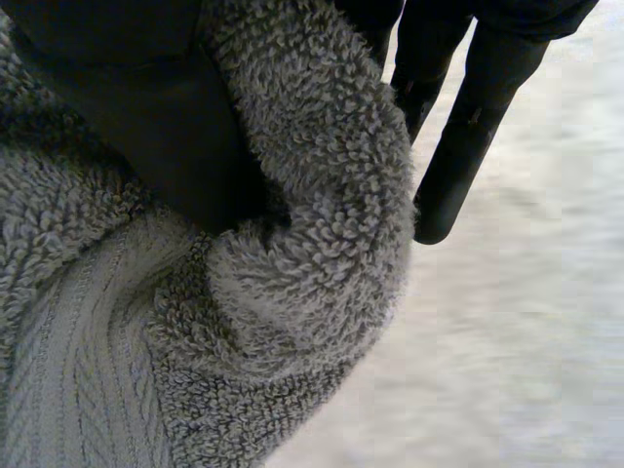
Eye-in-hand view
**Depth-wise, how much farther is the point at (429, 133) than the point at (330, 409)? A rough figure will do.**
8 cm

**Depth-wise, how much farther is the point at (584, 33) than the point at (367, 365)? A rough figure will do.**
10 cm

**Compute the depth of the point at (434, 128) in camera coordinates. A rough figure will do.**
54 cm

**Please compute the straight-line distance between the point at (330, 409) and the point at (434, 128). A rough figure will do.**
40 cm

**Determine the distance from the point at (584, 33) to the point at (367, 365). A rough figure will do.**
58 cm

